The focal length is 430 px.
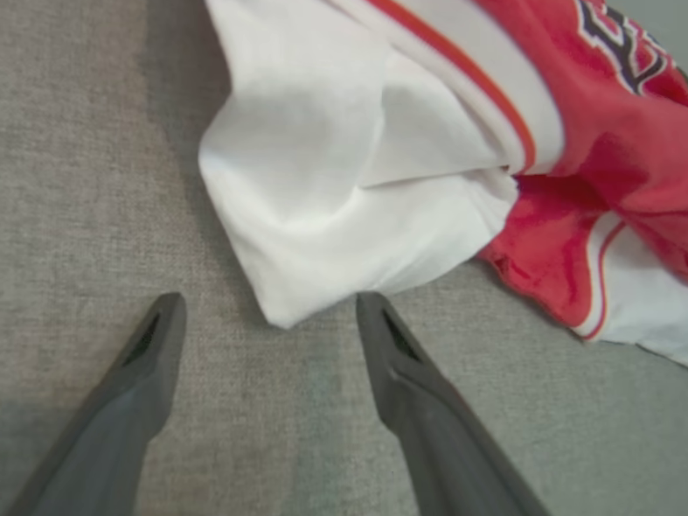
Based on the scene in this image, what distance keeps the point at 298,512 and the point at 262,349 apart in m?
0.039

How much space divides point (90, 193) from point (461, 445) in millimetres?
90

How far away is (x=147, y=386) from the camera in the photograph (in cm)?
7.2

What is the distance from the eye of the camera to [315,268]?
103 mm

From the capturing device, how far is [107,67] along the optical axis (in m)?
0.105

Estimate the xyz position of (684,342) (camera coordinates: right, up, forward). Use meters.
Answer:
(0.160, -0.040, 0.224)

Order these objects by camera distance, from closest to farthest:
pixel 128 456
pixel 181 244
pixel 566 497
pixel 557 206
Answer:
pixel 128 456 < pixel 181 244 < pixel 566 497 < pixel 557 206

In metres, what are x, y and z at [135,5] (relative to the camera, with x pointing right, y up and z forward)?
(-0.060, 0.074, 0.116)

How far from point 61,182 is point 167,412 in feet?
0.187

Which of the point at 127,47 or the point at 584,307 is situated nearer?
the point at 127,47

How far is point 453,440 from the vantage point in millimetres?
69

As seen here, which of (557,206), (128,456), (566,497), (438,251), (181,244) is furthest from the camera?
(557,206)

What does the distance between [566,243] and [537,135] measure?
7.5 cm

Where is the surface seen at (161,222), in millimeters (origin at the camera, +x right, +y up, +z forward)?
(-44, 8, 100)

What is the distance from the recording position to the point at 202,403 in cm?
9.5

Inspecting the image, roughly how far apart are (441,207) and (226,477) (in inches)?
3.54

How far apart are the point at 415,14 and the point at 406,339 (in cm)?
7.3

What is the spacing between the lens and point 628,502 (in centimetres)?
18.1

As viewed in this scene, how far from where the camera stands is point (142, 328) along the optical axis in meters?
0.087

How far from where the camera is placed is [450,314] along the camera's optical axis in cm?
14.8

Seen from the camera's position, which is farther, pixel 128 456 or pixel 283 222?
pixel 283 222

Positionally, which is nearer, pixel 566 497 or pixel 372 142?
pixel 372 142

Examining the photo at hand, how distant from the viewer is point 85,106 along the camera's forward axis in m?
0.098
